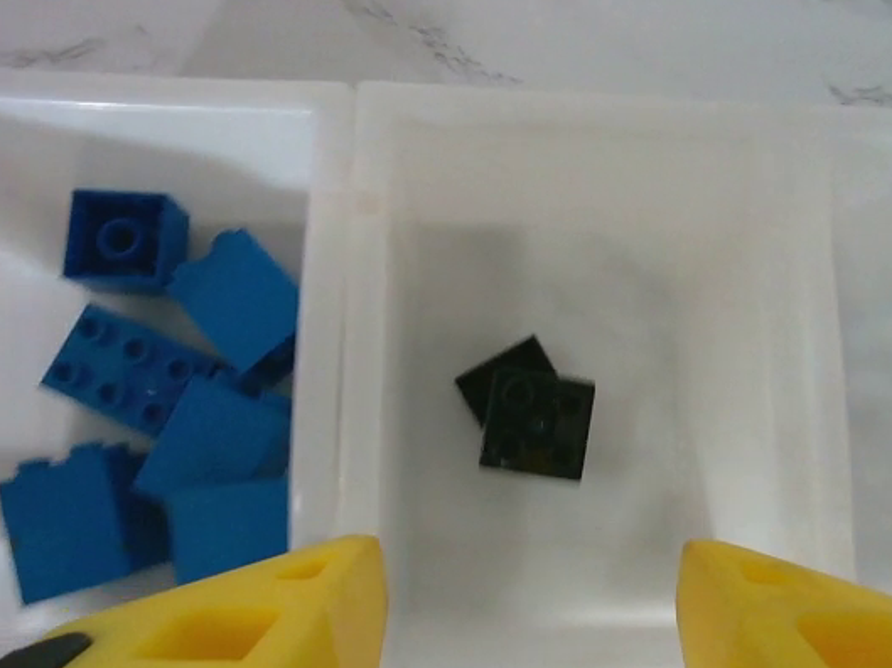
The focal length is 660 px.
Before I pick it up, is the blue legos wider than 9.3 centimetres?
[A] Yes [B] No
[B] No
